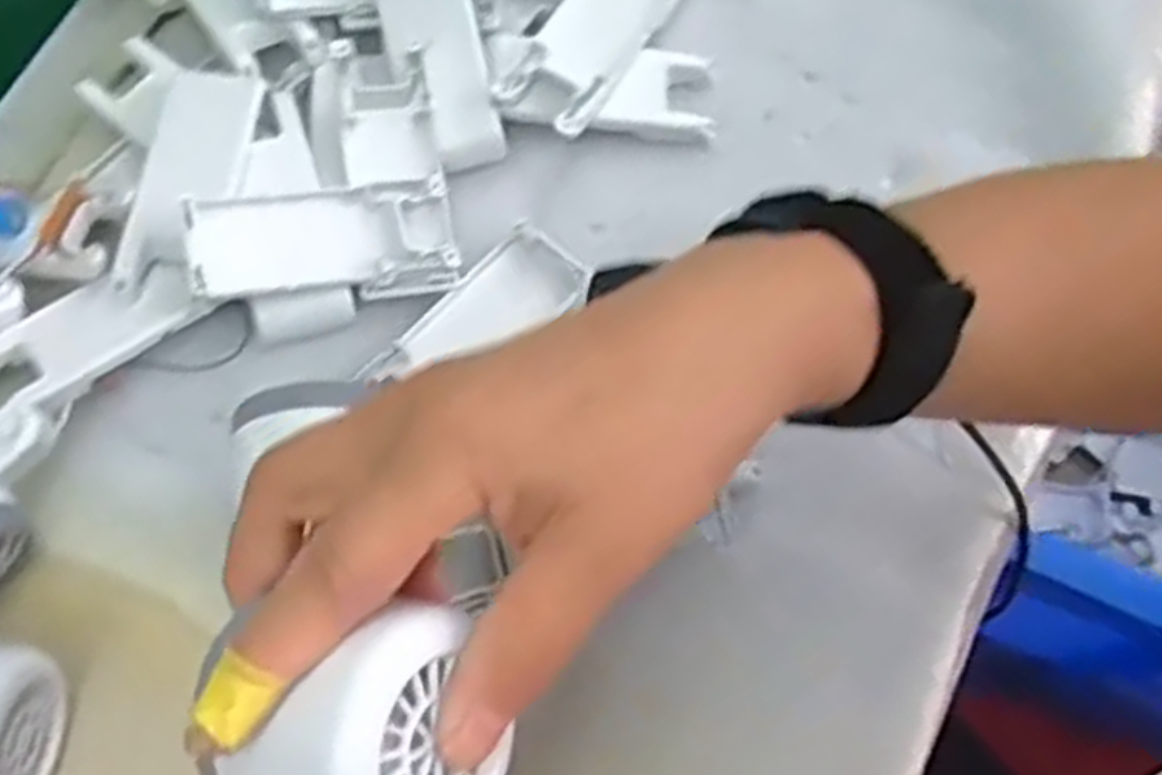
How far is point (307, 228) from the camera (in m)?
0.432
